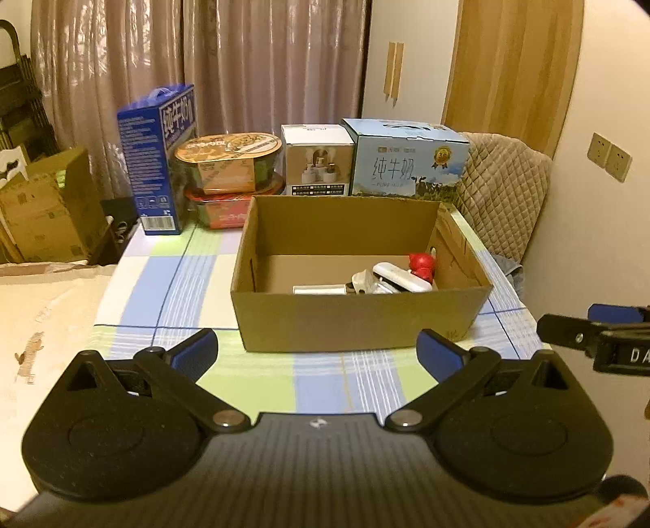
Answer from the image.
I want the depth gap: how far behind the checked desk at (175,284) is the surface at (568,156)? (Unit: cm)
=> I'd say 21.6 cm.
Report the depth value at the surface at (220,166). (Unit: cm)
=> Somewhere near 49.5 cm.
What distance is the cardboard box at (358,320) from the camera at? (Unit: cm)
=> The cardboard box at (358,320) sits about 36.3 cm away.
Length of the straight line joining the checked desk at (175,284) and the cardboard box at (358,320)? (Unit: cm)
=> Close to 32.8 cm.
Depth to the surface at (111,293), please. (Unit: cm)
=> It's 45.8 cm away.
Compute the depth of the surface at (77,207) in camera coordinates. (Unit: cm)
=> 87.7 cm.
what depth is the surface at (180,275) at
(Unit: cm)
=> About 50.8 cm from the camera.
